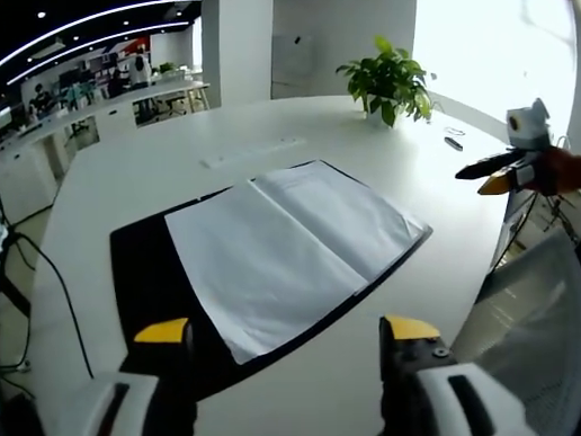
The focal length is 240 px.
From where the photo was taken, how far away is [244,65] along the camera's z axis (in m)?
2.459

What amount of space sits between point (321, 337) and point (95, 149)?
1.006 metres

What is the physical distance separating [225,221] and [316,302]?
197 millimetres

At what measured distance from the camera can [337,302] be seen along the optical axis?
10.42 inches

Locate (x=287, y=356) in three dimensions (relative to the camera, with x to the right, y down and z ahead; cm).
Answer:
(-0.2, 14.4, 21.6)

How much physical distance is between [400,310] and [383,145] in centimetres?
57.5

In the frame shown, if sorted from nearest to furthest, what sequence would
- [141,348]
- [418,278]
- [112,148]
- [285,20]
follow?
[141,348]
[418,278]
[112,148]
[285,20]

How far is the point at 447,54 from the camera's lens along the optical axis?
1541 millimetres

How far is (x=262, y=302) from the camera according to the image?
264 mm

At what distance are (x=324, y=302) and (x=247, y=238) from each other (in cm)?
14.8

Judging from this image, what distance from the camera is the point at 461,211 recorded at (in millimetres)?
430

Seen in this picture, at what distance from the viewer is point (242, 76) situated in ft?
8.273

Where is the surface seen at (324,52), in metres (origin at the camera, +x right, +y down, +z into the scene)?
(0.462, -2.165, 2.546)

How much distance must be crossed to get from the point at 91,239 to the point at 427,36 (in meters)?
2.888

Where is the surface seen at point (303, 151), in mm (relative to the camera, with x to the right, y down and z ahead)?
(34, -174, 608)

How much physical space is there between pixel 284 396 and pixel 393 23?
3015 mm

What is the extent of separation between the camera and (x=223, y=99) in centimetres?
257.0

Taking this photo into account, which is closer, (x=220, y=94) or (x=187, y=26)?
(x=220, y=94)

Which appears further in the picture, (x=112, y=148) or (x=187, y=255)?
(x=112, y=148)

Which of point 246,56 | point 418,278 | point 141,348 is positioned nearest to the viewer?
point 141,348

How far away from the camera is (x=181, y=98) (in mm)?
3418

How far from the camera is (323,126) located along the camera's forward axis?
79.8cm

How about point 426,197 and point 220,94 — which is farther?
point 220,94
